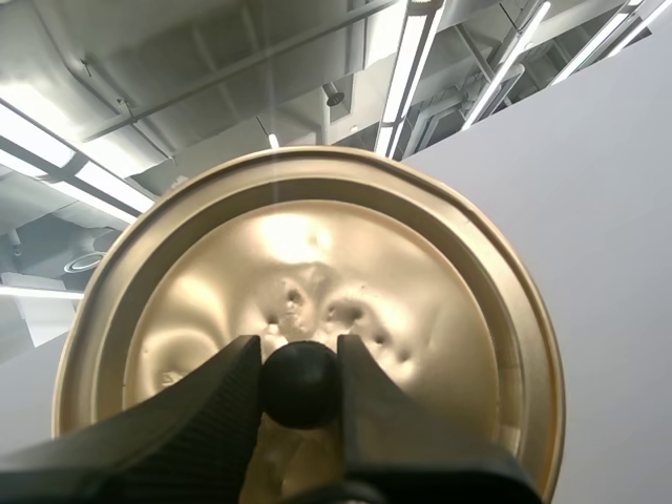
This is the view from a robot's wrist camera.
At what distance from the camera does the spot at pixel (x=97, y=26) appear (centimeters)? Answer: 127.5
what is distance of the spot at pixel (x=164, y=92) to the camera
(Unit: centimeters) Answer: 164.6
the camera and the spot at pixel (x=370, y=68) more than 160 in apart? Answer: no
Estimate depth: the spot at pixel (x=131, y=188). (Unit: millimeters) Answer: 1971
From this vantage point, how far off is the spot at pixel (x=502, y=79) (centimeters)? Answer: 288.4
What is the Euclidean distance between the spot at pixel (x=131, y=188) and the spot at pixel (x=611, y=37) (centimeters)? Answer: 299.8
